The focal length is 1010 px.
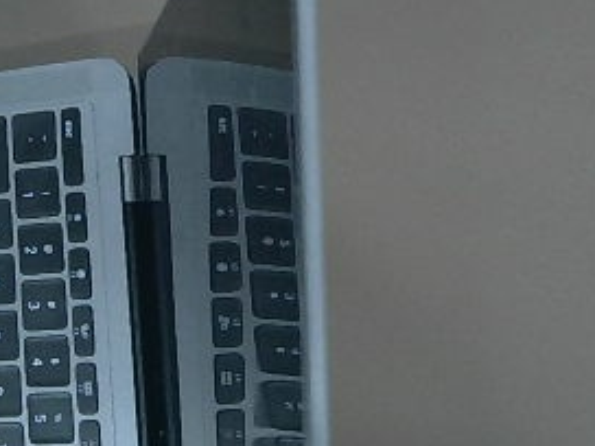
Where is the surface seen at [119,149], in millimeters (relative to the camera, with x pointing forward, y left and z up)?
(361, 64, 26)

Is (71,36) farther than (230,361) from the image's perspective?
Yes

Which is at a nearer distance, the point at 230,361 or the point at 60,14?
the point at 230,361

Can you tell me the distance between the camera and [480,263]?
352 mm

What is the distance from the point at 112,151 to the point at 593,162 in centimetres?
16.7

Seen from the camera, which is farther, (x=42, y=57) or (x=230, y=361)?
(x=42, y=57)

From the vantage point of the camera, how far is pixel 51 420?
14.18 inches

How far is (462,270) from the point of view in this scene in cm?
35.3

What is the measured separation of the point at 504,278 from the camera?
35.2cm

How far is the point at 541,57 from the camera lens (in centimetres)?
35.1

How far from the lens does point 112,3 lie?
368 mm

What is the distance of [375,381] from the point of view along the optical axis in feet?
1.167

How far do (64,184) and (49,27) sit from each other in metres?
0.060

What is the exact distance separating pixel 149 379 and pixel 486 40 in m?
0.167

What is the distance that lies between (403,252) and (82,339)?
0.118 metres

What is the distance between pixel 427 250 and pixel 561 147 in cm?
5.7

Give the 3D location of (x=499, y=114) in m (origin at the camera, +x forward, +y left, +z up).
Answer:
(0.352, -0.069, 0.037)

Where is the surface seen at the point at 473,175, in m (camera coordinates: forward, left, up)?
(0.353, -0.060, 0.016)

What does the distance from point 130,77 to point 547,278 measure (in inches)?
6.40

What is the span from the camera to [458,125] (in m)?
0.354

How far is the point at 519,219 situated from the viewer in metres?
0.351
